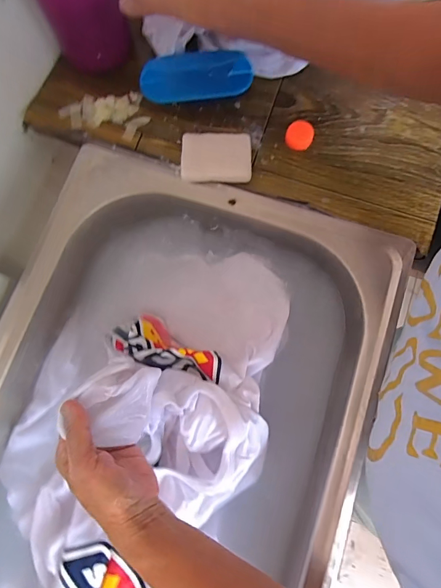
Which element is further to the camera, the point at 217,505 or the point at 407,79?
the point at 217,505

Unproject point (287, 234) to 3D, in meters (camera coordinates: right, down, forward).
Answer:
(0.079, -0.070, 0.429)

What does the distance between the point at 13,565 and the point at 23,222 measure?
16.59 inches

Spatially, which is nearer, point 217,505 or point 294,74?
point 217,505

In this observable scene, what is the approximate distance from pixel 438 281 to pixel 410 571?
0.168 meters

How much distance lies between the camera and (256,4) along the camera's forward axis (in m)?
0.313

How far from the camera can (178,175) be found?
0.424m

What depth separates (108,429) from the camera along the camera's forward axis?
32.7 centimetres

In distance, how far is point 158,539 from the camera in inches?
11.29

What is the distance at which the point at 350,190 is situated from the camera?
0.423m

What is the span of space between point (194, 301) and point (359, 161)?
0.850ft

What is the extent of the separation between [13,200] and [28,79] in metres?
0.153

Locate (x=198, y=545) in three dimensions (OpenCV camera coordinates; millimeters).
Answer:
(-18, 204, 296)

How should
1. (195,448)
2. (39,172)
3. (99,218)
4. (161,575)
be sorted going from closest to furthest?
(161,575) → (195,448) → (99,218) → (39,172)

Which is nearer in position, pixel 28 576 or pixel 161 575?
pixel 161 575

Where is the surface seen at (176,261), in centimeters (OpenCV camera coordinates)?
(-5.7, -4.3, 47.4)

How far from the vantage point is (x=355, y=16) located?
11.67 inches

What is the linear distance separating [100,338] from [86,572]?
23.8 centimetres

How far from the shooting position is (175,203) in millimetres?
440

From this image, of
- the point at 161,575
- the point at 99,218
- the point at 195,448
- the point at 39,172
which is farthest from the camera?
the point at 39,172

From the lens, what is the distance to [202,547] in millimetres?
296

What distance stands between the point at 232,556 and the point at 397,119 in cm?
49.3

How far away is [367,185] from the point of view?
0.423 m
